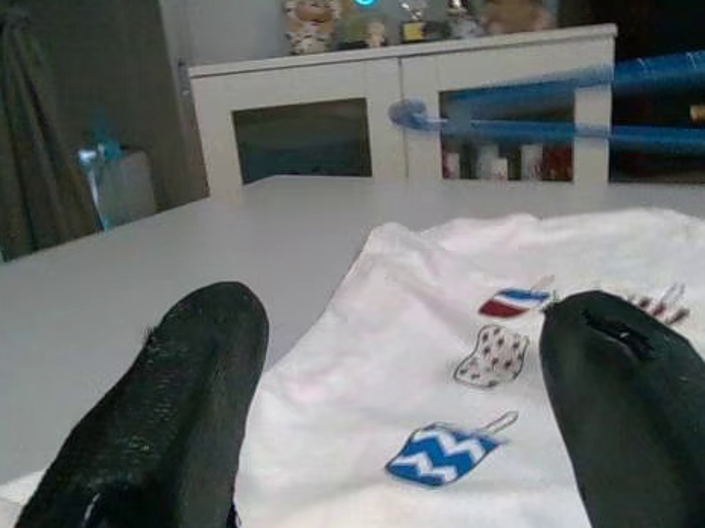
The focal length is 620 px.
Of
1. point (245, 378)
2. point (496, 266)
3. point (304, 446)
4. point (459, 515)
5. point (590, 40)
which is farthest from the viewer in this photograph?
point (590, 40)

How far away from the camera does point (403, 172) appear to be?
117.3 centimetres

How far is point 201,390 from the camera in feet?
0.23

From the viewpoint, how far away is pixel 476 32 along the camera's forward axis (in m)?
1.11

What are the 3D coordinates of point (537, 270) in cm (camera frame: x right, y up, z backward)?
(14.3, -0.6, -47.7)

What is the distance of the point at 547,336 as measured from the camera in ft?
0.33

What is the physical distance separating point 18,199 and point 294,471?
4.745 feet

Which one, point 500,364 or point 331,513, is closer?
point 331,513

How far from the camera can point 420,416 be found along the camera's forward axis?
0.937 feet

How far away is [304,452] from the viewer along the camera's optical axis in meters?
0.26

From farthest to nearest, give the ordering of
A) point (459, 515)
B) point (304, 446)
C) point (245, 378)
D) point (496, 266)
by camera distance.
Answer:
point (496, 266) → point (304, 446) → point (459, 515) → point (245, 378)

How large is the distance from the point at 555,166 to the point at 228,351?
48.02 inches

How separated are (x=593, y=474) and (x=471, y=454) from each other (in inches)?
6.89

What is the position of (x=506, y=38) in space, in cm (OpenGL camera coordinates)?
(27.1, 39.8, -108.8)

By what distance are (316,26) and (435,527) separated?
1.37 m

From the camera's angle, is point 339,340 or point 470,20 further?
point 470,20

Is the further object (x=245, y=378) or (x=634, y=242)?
(x=634, y=242)

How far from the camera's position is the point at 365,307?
419 mm

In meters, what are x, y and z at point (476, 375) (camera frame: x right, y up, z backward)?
(0.065, -0.059, -0.323)

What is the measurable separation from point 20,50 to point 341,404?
57.01 inches

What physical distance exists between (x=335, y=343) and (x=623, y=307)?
28.9 cm

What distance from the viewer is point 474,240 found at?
1.784 ft

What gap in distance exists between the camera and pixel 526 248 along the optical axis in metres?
0.53
